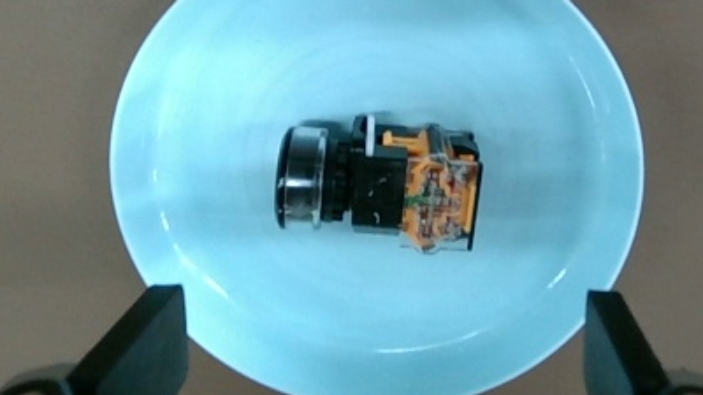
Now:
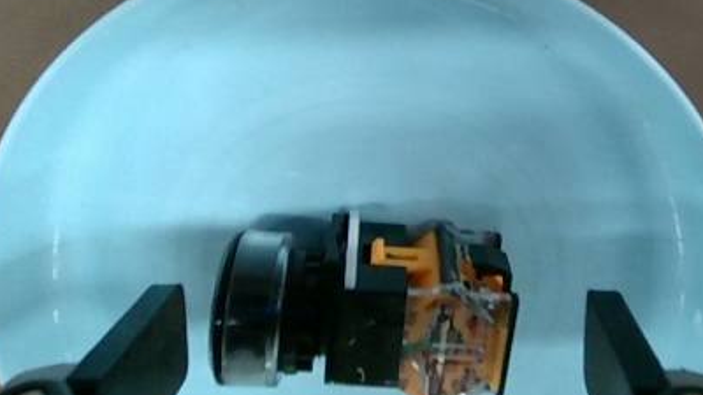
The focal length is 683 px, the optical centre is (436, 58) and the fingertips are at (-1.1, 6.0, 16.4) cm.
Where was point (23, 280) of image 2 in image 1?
[139, 162]
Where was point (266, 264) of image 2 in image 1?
[311, 148]
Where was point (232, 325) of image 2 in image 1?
[290, 186]
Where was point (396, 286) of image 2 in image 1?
[400, 155]
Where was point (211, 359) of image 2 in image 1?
[277, 210]
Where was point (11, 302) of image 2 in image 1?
[132, 176]
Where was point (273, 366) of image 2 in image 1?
[317, 214]
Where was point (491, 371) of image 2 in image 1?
[464, 218]
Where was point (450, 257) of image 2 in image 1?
[437, 142]
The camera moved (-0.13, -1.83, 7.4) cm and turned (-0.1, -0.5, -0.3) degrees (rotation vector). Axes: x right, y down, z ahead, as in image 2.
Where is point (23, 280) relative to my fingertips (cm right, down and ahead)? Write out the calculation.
Match in image 1: (139, 162)
Lens distortion: small
Corrected for the turn = (139, 162) rotated by (0.1, 0.5, 0.3) degrees = (146, 159)
Disparity in x = 146 - 23 = 123 px
Pixels from centre = 146 - 436 = -290 px
Depth = (focal length * move right - pixels from centre * move ahead) / disparity = (683 * (-0.13) - (-290) * 7.4) / 123 = (-88.79 - (-2146)) / 123 = 2057.21 / 123 = 16.7 cm
Right of the camera = (x - centre x) * depth / focal length = (23 - 436) * 16.7 / 683 = -10.1 cm
Down from the camera = (y - centre y) * depth / focal length = (280 - 58) * 16.7 / 683 = 5.4 cm
From the fingertips = (right, down, depth) - fingertips = (-10.1, 5.4, 16.7) - (-1.1, 6.0, 16.4) = (-9.0, -0.6, 0.3) cm
Is that point where the fingertips would close? no
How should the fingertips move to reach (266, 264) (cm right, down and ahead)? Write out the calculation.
Match in image 1: (311, 148)
Lens distortion: small
Corrected for the turn = (311, 148) rotated by (0.1, 0.5, 0.3) degrees = (317, 146)
Disparity in y = 146 - 264 = -118 px
Pixels from centre = 146 - 58 = 88 px
Depth = (focal length * move down - pixels from centre * move ahead) / disparity = (683 * (-1.83) - 88 * 7.4) / (-118) = (-1249.89 - 651.2) / (-118) = -1901.09 / (-118) = 16.1 cm
Right of the camera = (x - centre x) * depth / focal length = (266 - 436) * 16.1 / 683 = -4.0 cm
Down from the camera = (y - centre y) * depth / focal length = (264 - 58) * 16.1 / 683 = 4.9 cm
From the fingertips = (right, down, depth) - fingertips = (-4.0, 4.9, 16.1) - (-1.1, 6.0, 16.4) = (-2.9, -1.1, -0.3) cm
Is that point where the fingertips would close? maybe
